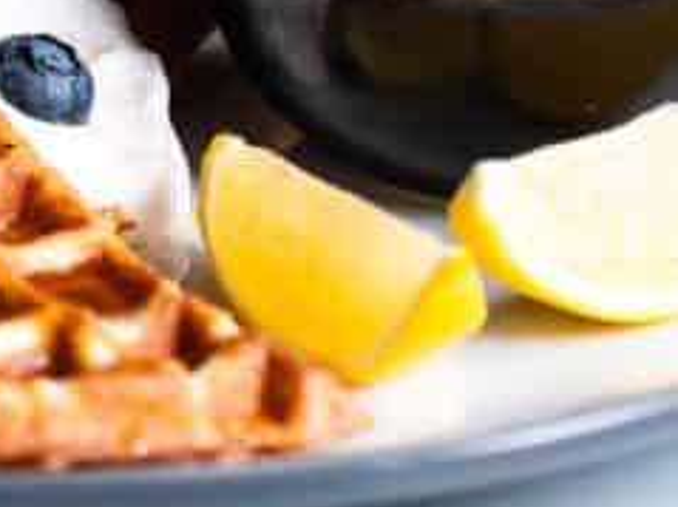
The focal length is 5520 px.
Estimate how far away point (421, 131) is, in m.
0.668
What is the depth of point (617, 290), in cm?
63.5
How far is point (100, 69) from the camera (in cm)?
68.3
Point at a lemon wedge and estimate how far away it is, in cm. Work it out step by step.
Position in the image: (330, 264)
Edge pixels: (199, 185), (458, 341)
Size in the image = √((458 − 199)² + (341 − 185)²) = 302 px
True size ≈ 3.5 cm
Distance from the camera = focal length × true size ÷ size in the image = 5520 × 3.5 ÷ 302 = 64.0 cm
